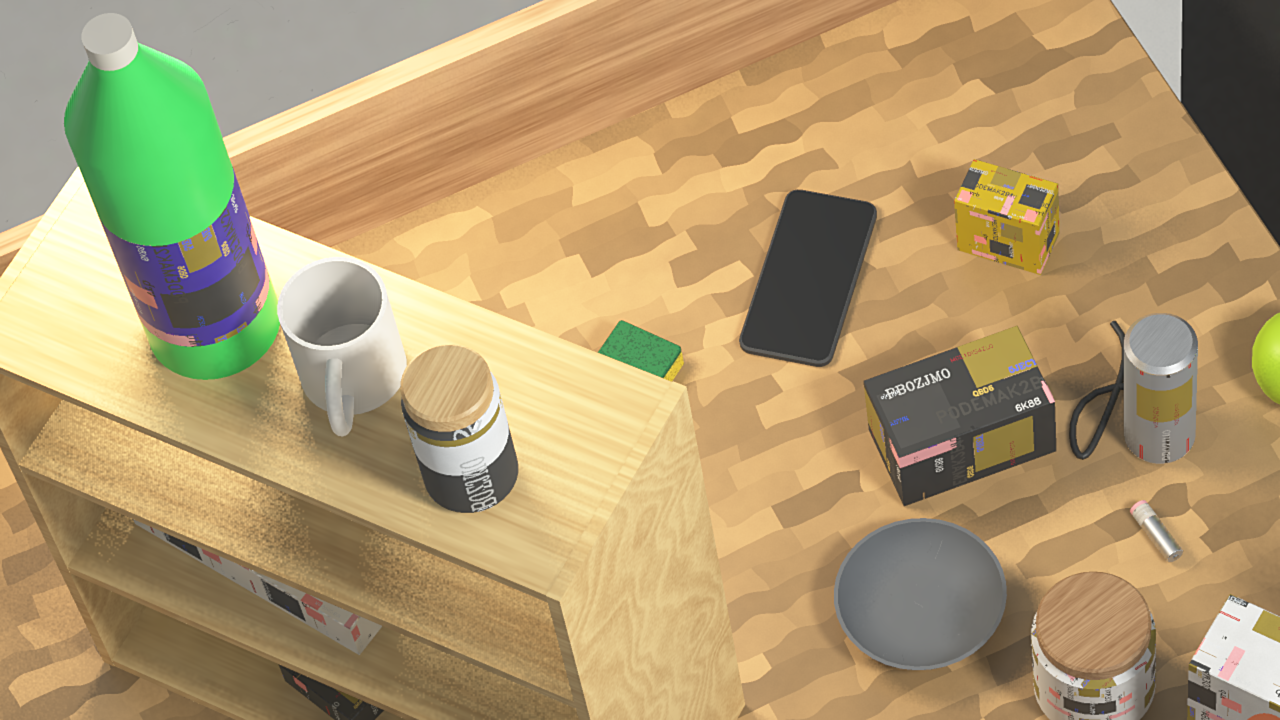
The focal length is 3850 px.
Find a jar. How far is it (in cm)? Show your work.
Position in the image: (1094, 650)
Edges: (1032, 645), (1155, 645)
Size in the image = 1155 - 1032 = 123 px
Real size ≈ 8.6 cm
Distance from the camera = focal length * real size / size in the image = 3850 * 8.6 / 123 = 269.2 cm
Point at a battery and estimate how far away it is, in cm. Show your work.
Position in the image: (1156, 531)
Edges: (1136, 504), (1177, 558)
Size in the image = sqrt((1177 - 1136)^2 + (558 - 504)^2) = 68 px
Real size ≈ 5.2 cm
Distance from the camera = focal length * real size / size in the image = 3850 * 5.2 / 68 = 294.4 cm
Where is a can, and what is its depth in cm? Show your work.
Position in the image: (1160, 387)
Edges: (1124, 388), (1196, 388)
Size in the image = 1196 - 1124 = 72 px
Real size ≈ 5.2 cm
Distance from the camera = focal length * real size / size in the image = 3850 * 5.2 / 72 = 278.1 cm
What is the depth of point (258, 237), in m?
2.531
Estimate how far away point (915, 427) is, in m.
2.828
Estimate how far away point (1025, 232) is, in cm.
293.1
